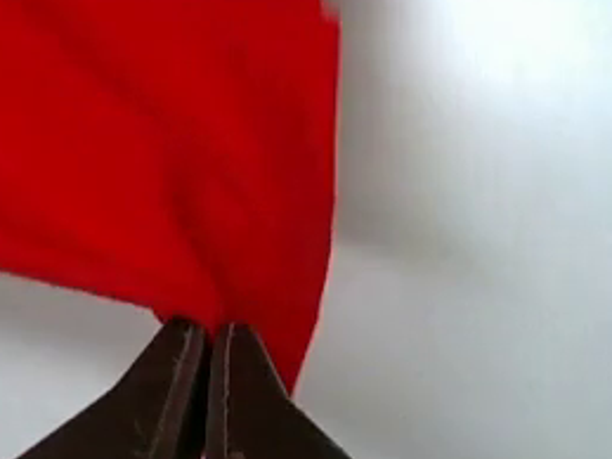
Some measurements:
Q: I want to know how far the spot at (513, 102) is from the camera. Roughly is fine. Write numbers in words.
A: Three hundred fifty-eight millimetres
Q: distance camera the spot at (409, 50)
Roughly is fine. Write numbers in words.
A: Three hundred sixty-five millimetres
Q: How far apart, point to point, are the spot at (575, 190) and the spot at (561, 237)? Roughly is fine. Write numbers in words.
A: Eighteen millimetres
